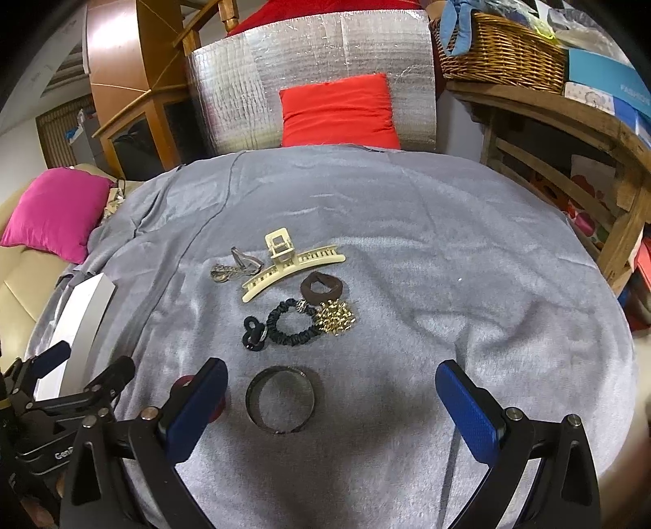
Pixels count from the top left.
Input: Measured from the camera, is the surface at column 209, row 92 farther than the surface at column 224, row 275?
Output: Yep
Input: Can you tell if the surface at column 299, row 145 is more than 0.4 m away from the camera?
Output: Yep
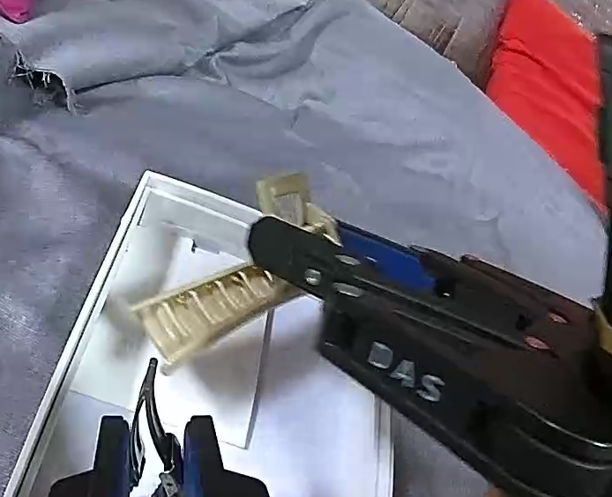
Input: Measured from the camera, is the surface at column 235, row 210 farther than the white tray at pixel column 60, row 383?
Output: Yep
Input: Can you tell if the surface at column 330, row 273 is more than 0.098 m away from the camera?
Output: Yep
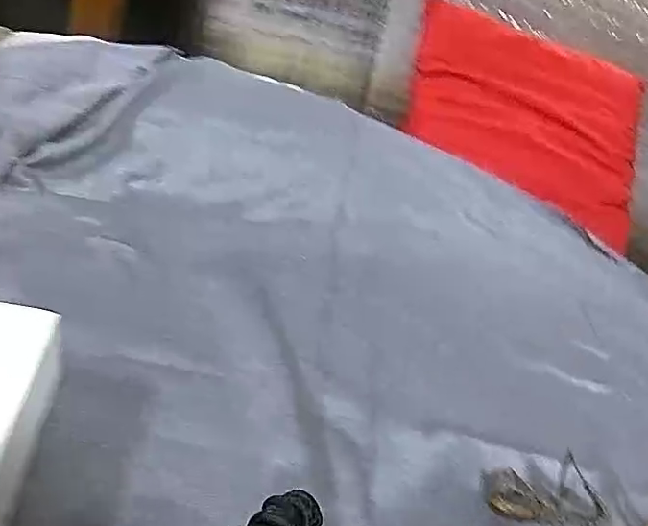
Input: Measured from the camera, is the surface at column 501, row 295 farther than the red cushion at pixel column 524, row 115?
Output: Nope
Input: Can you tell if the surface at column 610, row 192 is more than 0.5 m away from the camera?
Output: Yep
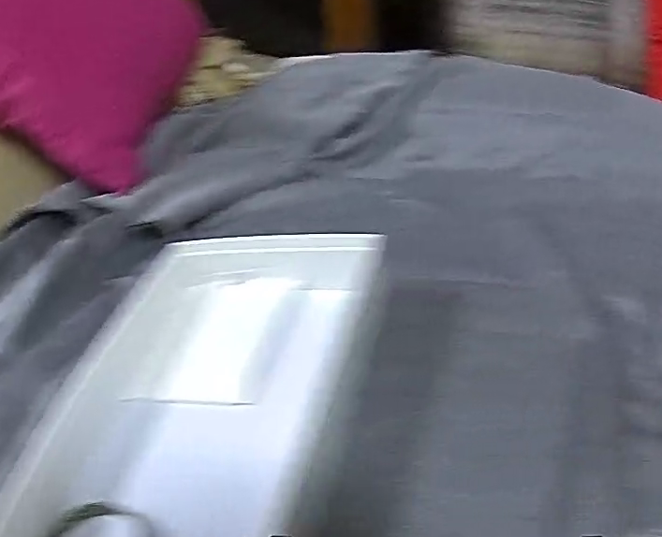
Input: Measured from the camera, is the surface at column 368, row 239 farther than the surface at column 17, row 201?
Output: Nope
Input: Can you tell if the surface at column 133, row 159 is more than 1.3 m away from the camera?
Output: Nope
